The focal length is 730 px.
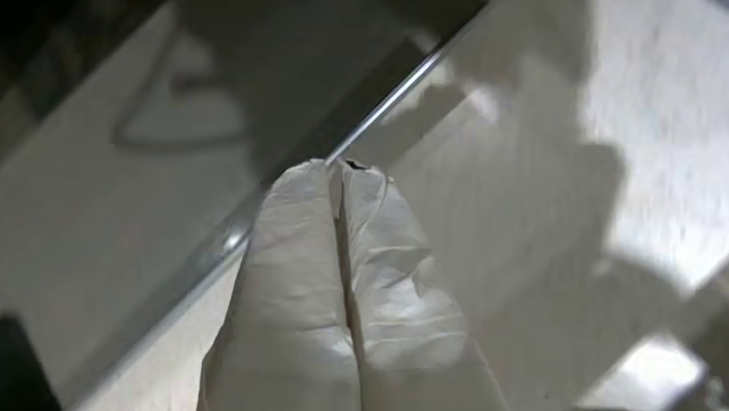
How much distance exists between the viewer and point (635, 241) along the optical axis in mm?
367

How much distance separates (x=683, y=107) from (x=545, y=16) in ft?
0.256

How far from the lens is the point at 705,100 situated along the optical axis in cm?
36.1

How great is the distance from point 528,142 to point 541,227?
0.142 ft

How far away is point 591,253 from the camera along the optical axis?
1.221 feet

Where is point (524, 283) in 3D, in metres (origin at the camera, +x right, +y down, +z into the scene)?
(0.078, 0.039, 0.381)

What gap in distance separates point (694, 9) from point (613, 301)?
0.462ft

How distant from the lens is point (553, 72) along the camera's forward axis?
1.250 ft

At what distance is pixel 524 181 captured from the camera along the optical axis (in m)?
0.383

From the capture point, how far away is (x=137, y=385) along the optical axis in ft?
1.462

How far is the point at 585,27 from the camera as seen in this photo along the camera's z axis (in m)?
0.377

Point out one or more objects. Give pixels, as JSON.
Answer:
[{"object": "dark glass door", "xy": [44, 135]}]

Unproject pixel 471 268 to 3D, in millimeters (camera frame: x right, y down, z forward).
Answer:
(53, 33, 389)

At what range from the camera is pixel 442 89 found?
398 mm
